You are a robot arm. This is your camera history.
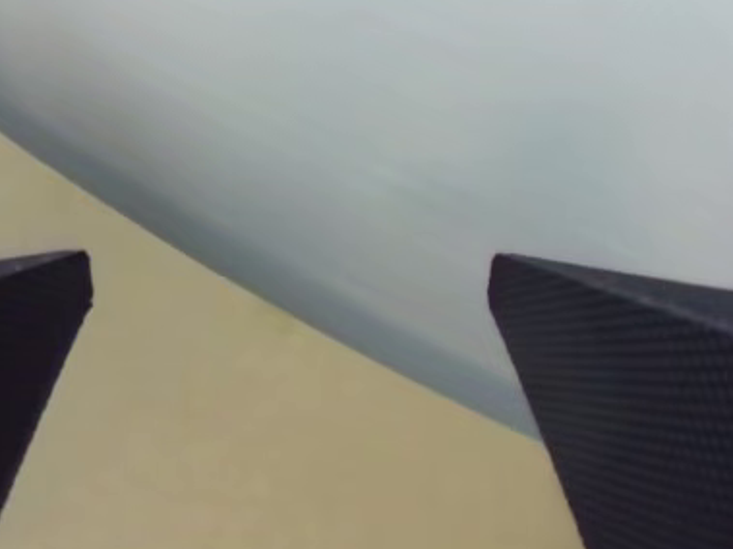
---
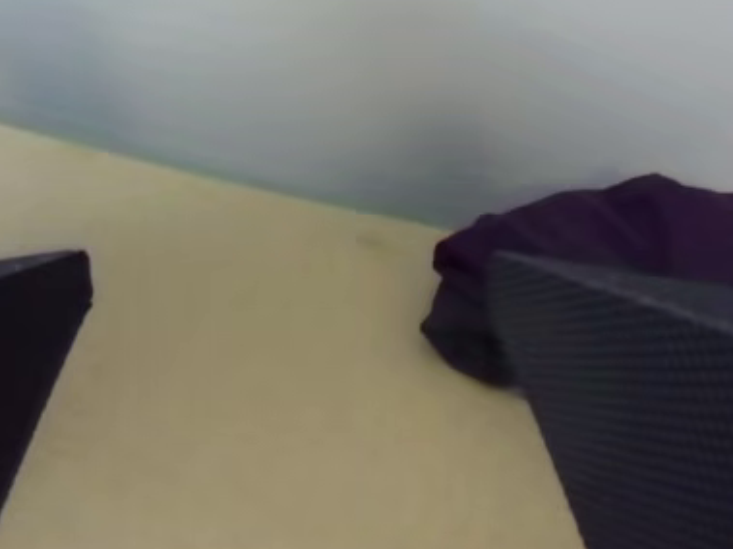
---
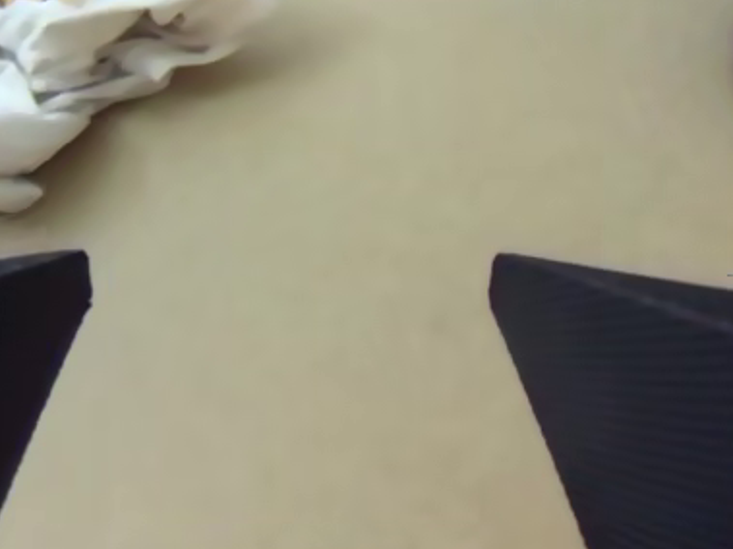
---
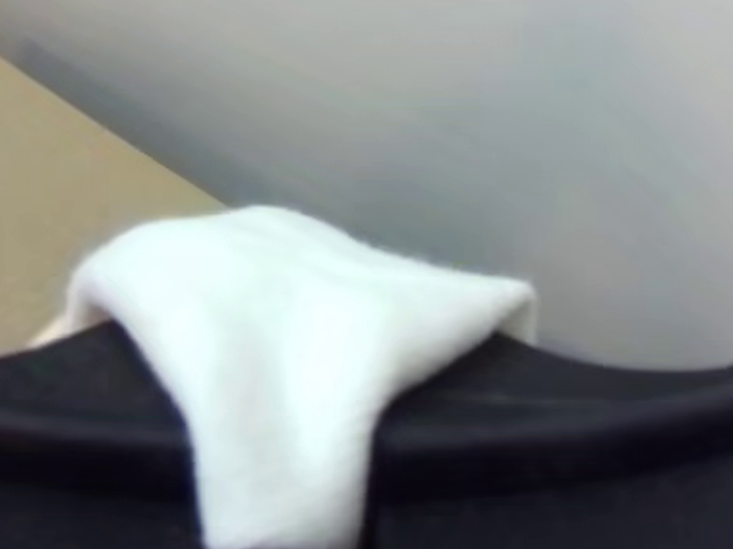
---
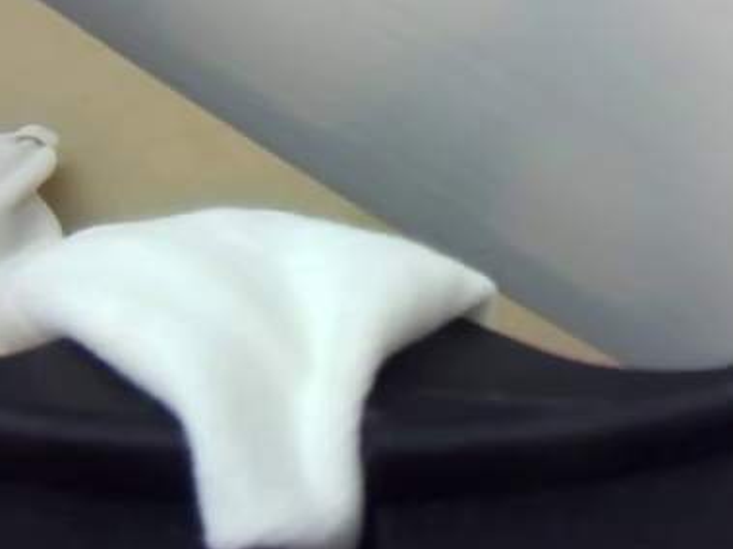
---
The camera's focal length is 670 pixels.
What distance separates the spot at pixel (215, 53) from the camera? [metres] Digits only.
0.724
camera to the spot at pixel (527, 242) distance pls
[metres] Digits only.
0.691
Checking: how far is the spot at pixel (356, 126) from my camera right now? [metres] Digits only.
0.697
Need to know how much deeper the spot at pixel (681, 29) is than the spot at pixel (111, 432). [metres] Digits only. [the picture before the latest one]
0.411
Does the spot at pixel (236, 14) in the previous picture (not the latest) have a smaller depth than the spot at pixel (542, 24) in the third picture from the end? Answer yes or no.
no
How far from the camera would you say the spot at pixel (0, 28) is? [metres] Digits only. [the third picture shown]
0.413
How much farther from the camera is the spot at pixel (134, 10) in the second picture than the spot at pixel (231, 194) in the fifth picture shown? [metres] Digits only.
0.089
